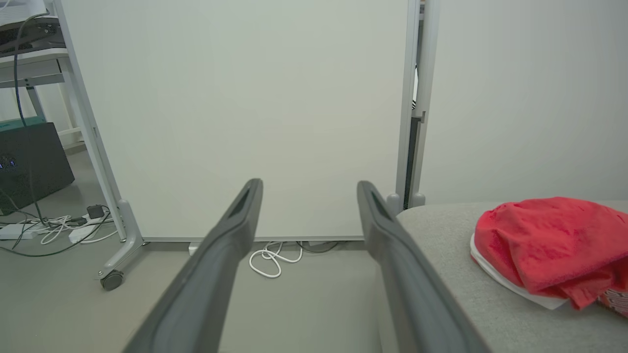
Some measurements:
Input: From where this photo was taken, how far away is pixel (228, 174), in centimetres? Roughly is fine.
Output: 80 cm
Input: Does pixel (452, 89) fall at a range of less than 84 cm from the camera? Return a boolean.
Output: true
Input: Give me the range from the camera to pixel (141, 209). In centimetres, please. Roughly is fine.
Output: 88 cm
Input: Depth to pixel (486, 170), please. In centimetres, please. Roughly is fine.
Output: 73 cm
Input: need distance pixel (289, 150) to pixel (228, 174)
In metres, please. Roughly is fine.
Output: 0.22 m
